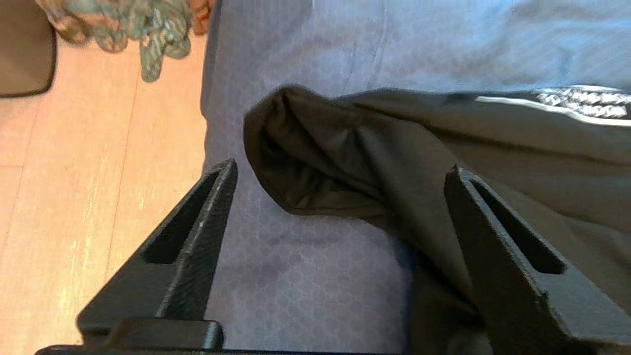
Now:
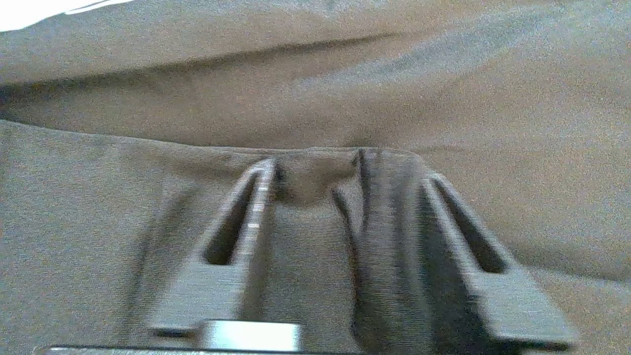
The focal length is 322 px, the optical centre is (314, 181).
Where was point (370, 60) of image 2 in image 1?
[614, 174]
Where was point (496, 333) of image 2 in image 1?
on the gripper
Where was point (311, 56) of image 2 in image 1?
[580, 160]
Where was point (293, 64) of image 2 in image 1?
[569, 162]
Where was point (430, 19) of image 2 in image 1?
out of view
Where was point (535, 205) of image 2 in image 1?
out of view
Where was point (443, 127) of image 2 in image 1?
out of view
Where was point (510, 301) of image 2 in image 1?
on the gripper
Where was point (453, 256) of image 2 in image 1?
on the gripper
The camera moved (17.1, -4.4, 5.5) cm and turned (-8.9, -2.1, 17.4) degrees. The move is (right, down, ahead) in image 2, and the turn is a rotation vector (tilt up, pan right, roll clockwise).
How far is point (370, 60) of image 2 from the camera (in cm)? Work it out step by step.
Same point in image 1: (614, 174)
Lens distortion: small
Without the rotation = (614, 174) rotated by (8.9, 2.1, -17.4) degrees = (624, 24)
Parallax in x = 624 - 370 = 254 px
Pixels from centre = 624 - 314 = 310 px
Depth = (focal length * move right - pixels from centre * move ahead) / parallax = (322 * 17.1 - 310 * 5.5) / 254 = (5506.2 - 1705) / 254 = 3801.2 / 254 = 15.0 cm
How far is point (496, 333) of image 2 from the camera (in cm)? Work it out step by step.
Same point in image 1: it moves with the camera, so can't triangulate
Estimated depth ~ 6.9 cm
